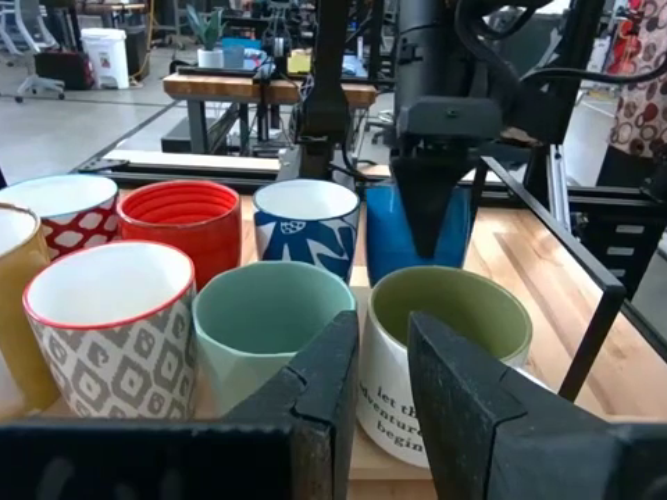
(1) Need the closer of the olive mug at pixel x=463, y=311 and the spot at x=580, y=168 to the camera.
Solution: olive mug at pixel x=463, y=311
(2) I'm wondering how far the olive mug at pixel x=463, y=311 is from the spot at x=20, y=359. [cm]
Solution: 27.5
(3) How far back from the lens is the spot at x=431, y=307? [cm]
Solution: 31.0
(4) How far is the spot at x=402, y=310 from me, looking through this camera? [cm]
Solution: 30.2
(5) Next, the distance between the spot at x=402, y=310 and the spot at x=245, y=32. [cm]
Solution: 260.3
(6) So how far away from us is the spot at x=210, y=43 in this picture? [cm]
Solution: 207.2
